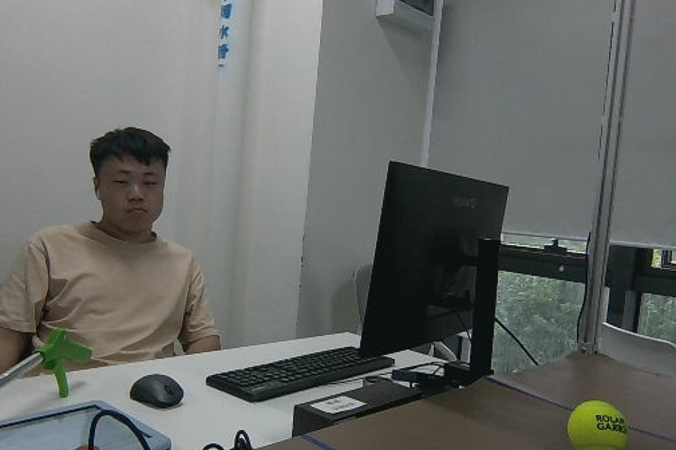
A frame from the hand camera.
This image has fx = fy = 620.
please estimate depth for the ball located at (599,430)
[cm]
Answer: 71.1 cm.
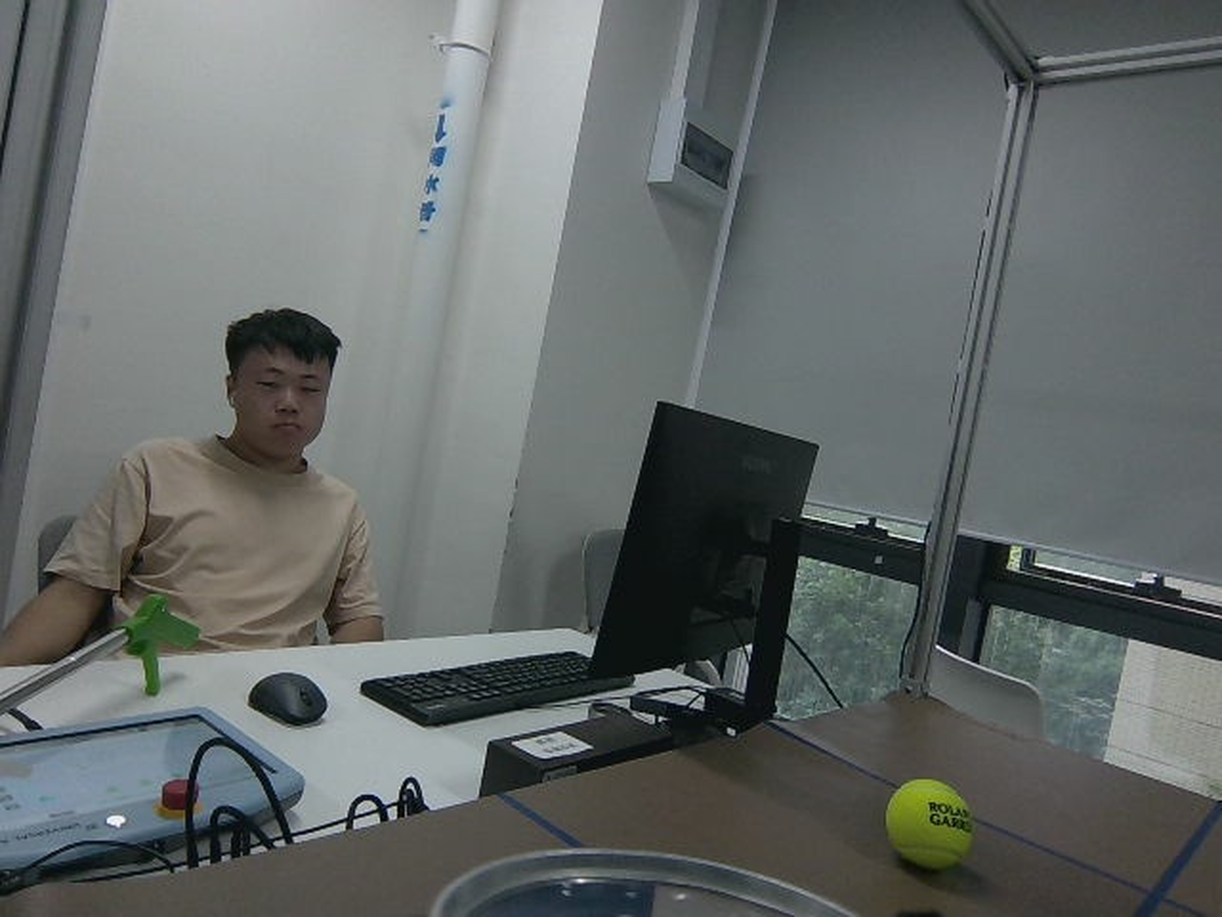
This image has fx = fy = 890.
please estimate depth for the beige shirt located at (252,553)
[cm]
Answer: 158.1 cm.
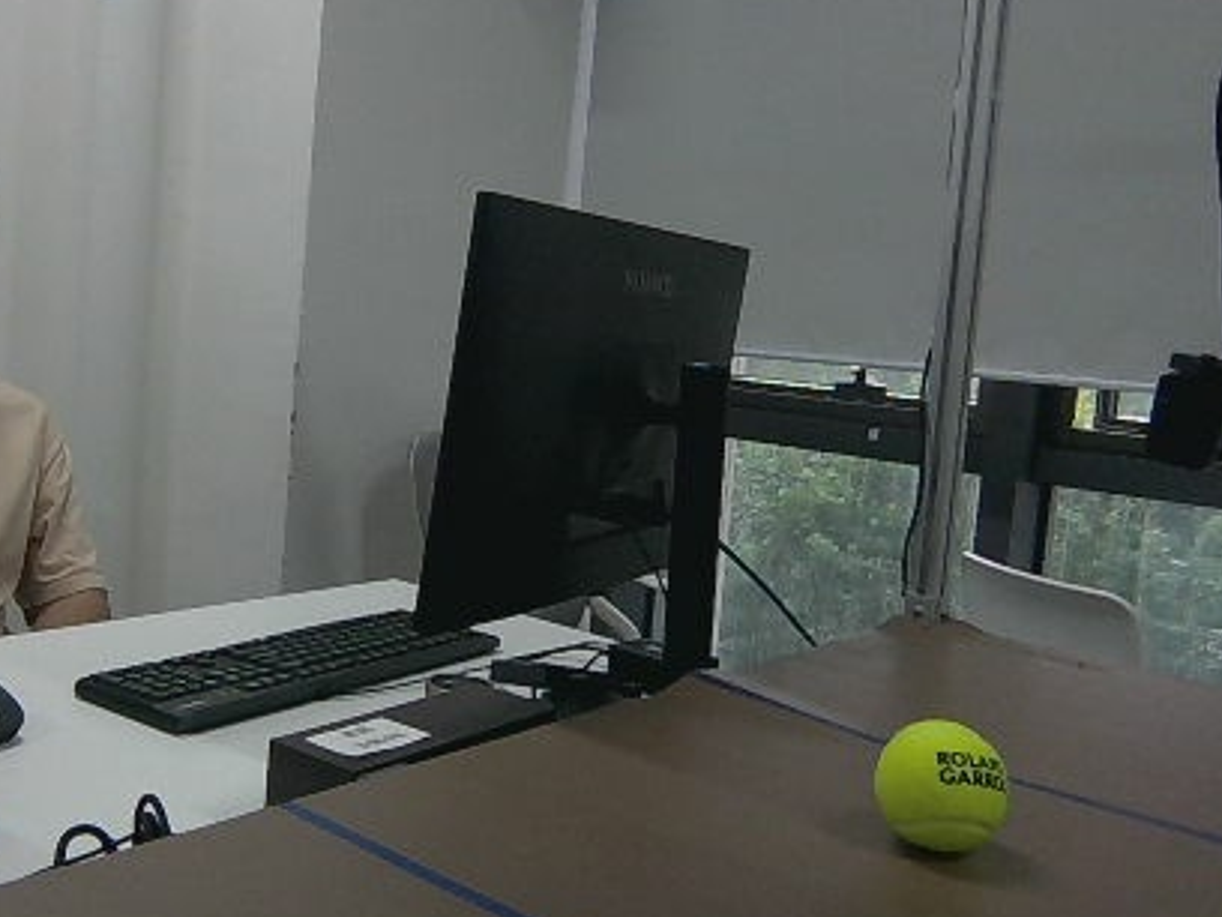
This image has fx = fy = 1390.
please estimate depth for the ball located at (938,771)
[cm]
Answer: 71.8 cm.
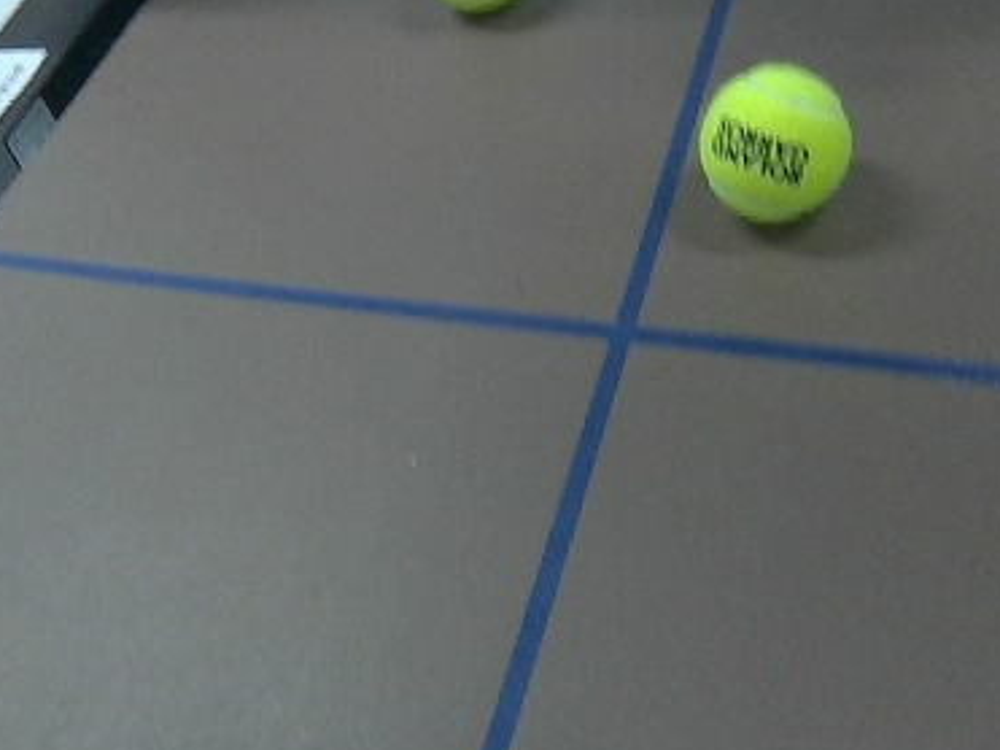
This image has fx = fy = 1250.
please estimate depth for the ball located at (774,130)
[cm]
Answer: 55.8 cm.
